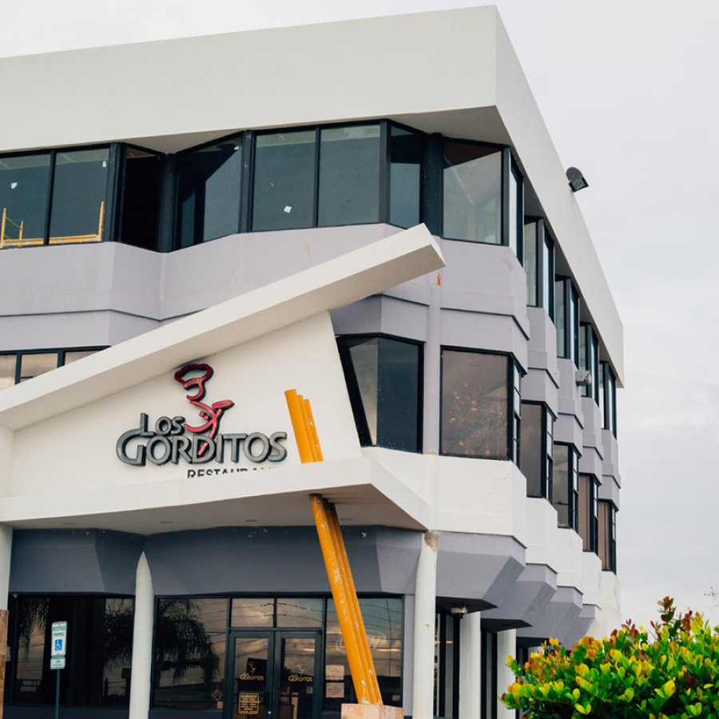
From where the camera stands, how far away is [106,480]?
2512cm

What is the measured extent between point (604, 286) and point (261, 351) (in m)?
20.3

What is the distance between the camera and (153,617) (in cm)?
2605

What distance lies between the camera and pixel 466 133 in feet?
88.2

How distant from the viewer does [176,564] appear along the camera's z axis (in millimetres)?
25594

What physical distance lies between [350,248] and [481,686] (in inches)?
449

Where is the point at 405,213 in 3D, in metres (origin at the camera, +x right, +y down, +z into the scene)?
(0.91, -2.88, 26.41)

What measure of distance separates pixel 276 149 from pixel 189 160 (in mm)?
2452

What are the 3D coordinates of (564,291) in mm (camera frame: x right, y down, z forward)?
(5456, -1797, 35656)

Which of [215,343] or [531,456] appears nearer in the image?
[215,343]

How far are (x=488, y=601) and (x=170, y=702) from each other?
6.41m

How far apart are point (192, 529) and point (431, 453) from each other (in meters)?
4.75

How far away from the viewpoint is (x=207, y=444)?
81.5 ft

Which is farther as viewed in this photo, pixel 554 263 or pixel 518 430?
pixel 554 263

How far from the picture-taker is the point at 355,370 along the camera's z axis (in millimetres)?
25125

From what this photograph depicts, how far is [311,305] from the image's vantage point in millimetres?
24500

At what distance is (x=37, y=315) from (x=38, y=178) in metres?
3.04

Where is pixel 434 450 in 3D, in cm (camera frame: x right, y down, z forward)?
(141, 170, 2509)

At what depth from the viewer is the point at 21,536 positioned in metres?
25.8

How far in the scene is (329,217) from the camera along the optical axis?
26.2 metres
